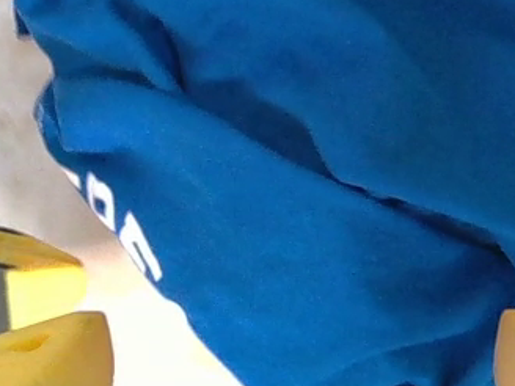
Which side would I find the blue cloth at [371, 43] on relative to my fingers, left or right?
right
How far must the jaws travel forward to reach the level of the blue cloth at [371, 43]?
11.4 centimeters
